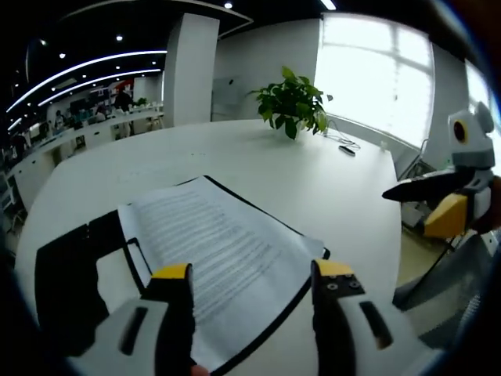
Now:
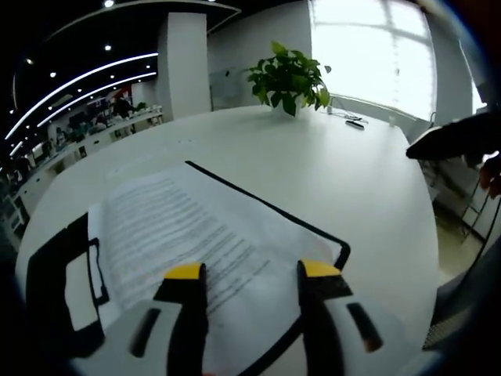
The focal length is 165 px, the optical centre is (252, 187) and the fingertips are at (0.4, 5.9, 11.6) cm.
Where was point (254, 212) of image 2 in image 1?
[266, 225]
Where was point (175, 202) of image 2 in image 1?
[204, 213]
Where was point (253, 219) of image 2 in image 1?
[266, 229]
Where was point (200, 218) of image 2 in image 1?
[226, 227]
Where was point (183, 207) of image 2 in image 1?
[211, 217]
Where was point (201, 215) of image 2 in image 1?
[225, 224]
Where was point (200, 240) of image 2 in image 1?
[229, 243]
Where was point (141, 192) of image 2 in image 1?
[170, 202]
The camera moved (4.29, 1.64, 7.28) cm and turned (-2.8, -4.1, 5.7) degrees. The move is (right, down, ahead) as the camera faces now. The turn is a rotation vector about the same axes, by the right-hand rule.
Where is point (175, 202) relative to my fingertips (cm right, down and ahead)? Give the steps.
Same point in image 1: (204, 213)
Lens distortion: too large to triangulate
Estimated depth ≈ 19.6 cm
Right of the camera ≈ -9.8 cm
Down from the camera ≈ 1.9 cm
From the fingertips = (right, down, depth) − fingertips = (-9.8, 1.9, 19.6) − (0.4, 5.9, 11.6) = (-10.2, -4.0, 8.0) cm
Between the fingers? no
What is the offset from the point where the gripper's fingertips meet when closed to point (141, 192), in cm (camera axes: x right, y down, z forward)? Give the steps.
Same point in image 1: (170, 202)
Lens distortion: too large to triangulate
Estimated depth ≈ 21.5 cm
Right of the camera ≈ -17.3 cm
Down from the camera ≈ 0.7 cm
From the fingertips = (right, down, depth) − fingertips = (-17.3, 0.7, 21.5) − (0.4, 5.9, 11.6) = (-17.7, -5.2, 9.9) cm
Between the fingers? no
